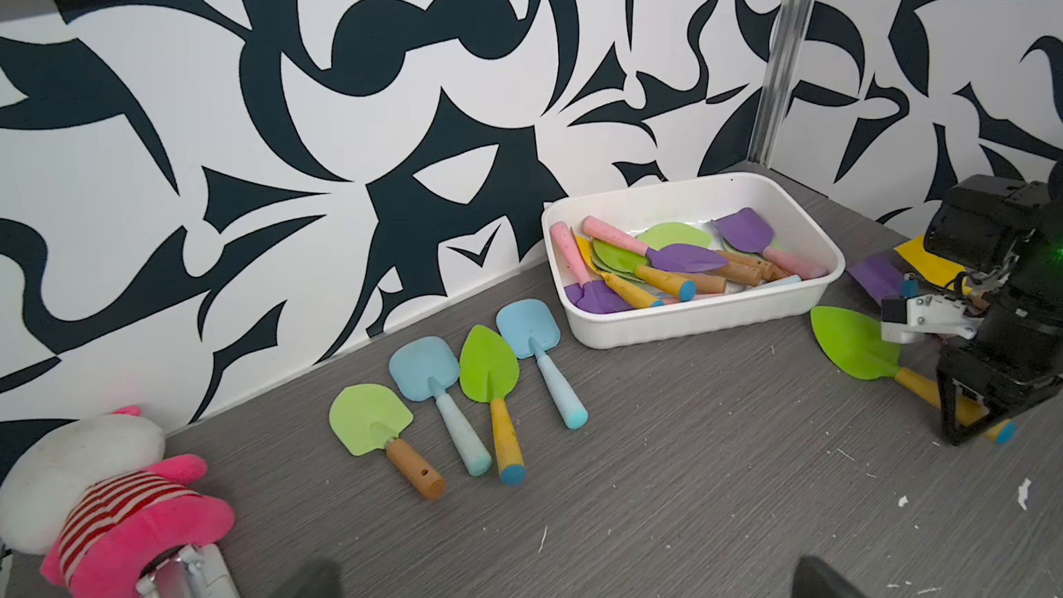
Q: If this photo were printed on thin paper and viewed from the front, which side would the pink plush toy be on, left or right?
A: Left
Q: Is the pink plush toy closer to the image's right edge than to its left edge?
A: No
